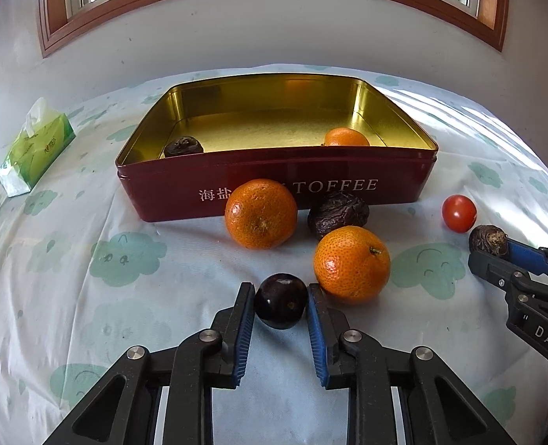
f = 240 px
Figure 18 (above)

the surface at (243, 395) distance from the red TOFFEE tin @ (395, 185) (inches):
6.5
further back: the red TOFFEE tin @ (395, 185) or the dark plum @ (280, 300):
red TOFFEE tin
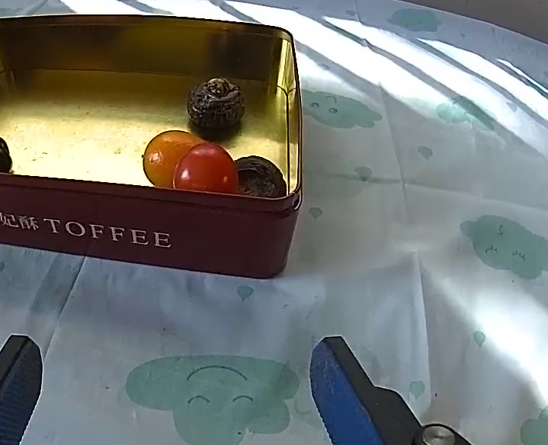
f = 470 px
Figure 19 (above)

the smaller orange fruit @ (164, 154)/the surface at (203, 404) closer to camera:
surface at (203, 404)
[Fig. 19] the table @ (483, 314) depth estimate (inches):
9.0
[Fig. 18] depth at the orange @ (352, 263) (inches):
4.1
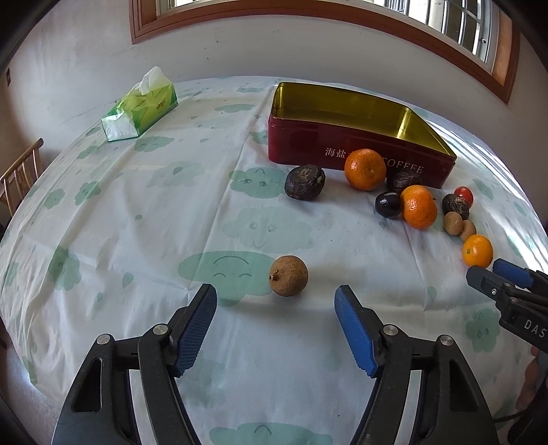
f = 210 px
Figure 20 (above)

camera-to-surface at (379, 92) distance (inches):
21.1
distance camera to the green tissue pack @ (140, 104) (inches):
9.8
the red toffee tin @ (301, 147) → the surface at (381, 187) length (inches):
3.7
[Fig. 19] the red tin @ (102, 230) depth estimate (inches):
7.9
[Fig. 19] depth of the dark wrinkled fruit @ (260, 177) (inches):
9.0
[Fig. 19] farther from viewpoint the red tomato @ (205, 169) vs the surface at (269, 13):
surface at (269, 13)
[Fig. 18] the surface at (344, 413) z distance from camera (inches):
3.3
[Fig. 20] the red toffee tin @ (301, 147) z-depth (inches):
7.7
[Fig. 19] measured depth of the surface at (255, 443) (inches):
6.7
